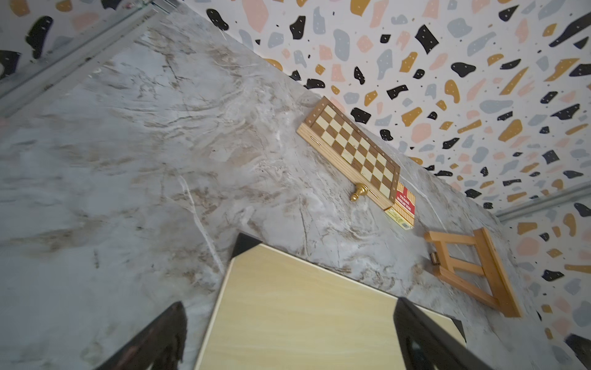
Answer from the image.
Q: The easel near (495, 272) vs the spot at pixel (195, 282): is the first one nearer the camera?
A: no
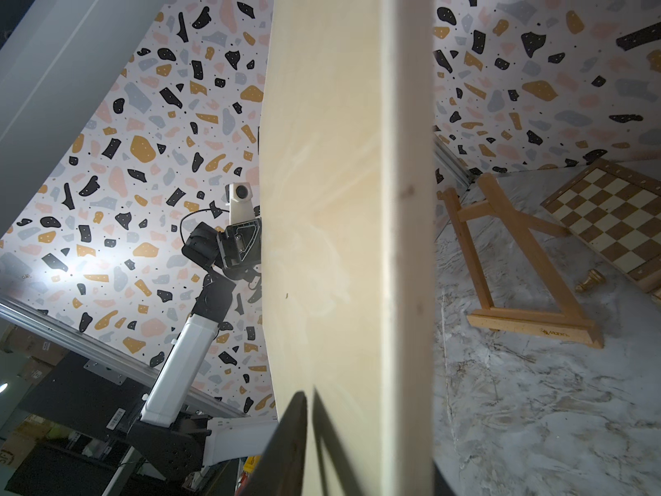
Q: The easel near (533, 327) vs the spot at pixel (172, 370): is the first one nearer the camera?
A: yes
